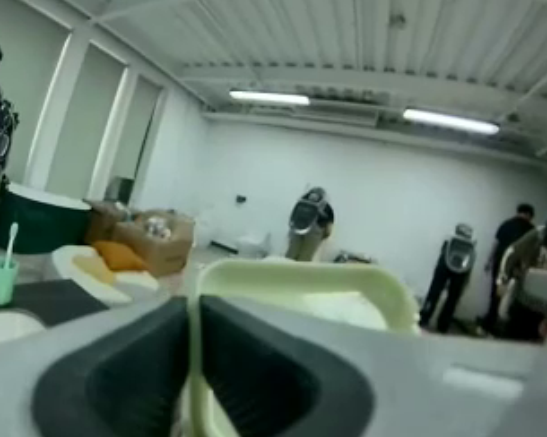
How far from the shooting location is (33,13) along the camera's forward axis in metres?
1.561

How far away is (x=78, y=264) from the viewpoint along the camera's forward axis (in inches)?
70.02

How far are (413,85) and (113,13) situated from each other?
3493 millimetres

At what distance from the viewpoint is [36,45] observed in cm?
176.2

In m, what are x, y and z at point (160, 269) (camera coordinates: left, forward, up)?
(1.171, 2.761, -0.587)

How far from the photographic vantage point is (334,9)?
2.077 meters

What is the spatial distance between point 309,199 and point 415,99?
2.049 m

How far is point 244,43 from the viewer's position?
2.876m

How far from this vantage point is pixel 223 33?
2.370 meters

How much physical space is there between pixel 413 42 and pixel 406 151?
226.5 centimetres

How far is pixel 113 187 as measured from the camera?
358.6 cm

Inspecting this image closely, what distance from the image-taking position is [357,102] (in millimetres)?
3941

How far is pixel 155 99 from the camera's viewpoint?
380.7 cm

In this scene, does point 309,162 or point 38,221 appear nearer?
point 38,221

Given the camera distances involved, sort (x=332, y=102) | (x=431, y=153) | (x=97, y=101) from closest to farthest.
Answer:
(x=97, y=101), (x=332, y=102), (x=431, y=153)

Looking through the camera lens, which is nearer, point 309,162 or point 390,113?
point 390,113

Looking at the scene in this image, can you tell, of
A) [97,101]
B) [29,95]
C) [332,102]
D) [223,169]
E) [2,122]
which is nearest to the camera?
[2,122]

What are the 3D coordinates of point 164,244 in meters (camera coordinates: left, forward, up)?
(1.097, 2.659, -0.298)

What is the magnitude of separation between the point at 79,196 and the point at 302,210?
2.977 m

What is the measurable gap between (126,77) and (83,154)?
51.05 inches

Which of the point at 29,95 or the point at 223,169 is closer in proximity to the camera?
the point at 29,95

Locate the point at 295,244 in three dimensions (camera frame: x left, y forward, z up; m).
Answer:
(-0.286, 3.756, -0.343)

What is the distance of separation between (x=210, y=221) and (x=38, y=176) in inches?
129.63
